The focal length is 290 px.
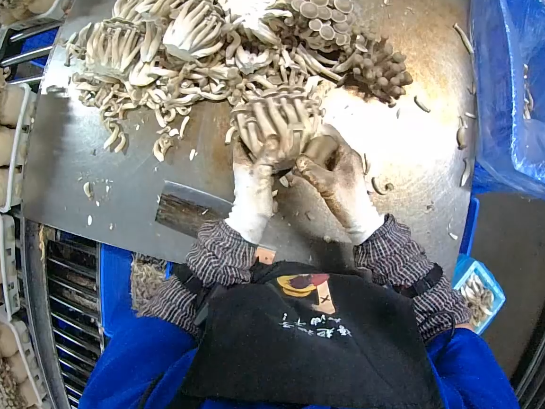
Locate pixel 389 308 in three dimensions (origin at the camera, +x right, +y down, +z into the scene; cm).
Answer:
(15.1, 13.3, 33.6)

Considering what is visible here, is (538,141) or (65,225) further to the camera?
(65,225)

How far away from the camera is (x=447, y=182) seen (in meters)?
0.592

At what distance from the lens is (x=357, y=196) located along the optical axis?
14.55 inches

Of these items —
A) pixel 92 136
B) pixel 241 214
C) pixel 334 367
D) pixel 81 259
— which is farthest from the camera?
pixel 81 259

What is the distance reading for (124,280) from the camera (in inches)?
55.90

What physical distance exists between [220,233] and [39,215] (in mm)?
716

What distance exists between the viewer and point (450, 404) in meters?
0.179

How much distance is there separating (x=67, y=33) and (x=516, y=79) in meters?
1.263

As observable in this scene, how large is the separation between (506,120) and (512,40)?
212 millimetres

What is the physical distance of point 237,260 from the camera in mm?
412

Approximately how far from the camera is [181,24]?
0.488 m

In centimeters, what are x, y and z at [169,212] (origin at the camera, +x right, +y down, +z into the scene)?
(-23.9, 1.7, 64.5)

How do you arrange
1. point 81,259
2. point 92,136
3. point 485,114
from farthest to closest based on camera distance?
point 81,259 > point 92,136 > point 485,114

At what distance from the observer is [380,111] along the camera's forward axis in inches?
23.52

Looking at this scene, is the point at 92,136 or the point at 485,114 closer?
the point at 485,114

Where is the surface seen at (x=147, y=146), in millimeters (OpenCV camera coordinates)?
(-301, -143, 646)

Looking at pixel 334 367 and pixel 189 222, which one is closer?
pixel 334 367

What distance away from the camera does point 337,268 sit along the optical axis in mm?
621

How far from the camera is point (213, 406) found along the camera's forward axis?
0.197 m

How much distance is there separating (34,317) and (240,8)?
1.212m

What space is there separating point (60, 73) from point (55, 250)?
1219 mm

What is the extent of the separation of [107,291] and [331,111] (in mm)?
1359
